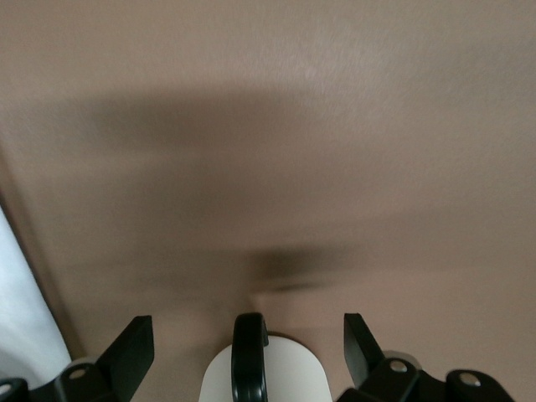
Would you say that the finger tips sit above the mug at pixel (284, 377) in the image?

yes

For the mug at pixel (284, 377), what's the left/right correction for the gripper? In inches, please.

right by 0.8

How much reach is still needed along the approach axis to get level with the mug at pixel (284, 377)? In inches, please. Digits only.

0.8

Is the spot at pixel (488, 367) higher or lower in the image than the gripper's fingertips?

lower

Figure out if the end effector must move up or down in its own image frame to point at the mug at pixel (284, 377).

down

